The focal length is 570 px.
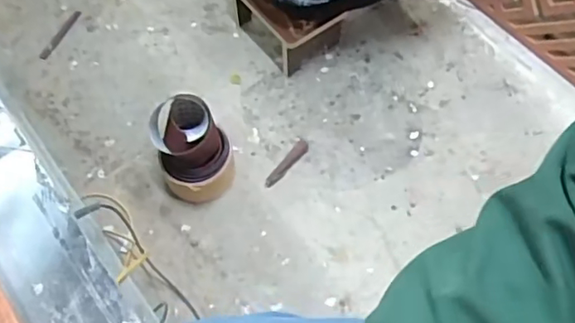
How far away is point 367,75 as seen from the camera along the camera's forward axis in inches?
63.78

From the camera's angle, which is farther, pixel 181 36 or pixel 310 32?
pixel 181 36

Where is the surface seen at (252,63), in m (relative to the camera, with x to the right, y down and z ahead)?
(-0.100, -0.277, 1.624)

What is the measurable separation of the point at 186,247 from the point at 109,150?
0.34 metres

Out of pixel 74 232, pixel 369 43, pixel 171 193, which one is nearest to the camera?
pixel 74 232

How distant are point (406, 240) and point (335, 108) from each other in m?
0.41

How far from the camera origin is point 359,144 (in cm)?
149.3

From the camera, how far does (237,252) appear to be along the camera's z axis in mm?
1365

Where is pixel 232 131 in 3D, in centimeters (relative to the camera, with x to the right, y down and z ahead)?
(-14.2, -7.8, 147.7)

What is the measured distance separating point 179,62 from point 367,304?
84.9cm

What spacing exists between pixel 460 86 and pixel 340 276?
2.140ft

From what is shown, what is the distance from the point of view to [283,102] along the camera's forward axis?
1.57 m

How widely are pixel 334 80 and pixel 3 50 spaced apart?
0.94 metres

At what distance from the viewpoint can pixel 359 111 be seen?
1.55 meters

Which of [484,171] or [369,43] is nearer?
[484,171]

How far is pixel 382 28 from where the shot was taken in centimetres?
164.0

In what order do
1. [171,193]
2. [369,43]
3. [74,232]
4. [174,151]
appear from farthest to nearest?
[369,43] > [171,193] > [174,151] > [74,232]

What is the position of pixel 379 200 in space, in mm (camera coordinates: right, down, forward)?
(227, 98, 1426)

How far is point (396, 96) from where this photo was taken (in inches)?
62.23

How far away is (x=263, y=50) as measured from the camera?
163.2cm

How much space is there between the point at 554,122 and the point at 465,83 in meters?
0.26

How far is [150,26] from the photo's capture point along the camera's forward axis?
5.327ft

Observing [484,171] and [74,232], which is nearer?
[74,232]
